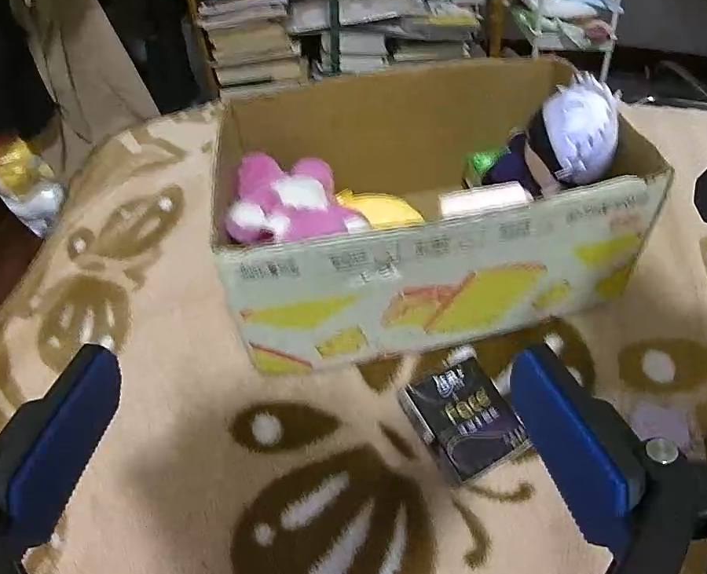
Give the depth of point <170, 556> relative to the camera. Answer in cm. About 22.6cm.
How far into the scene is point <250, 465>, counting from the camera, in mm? About 258mm.
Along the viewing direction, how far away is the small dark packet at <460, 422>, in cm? About 24.8cm.
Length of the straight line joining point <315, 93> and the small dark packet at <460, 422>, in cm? About 21.7cm.
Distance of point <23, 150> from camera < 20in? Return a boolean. False
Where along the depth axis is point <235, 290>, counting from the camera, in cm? About 21.6cm.
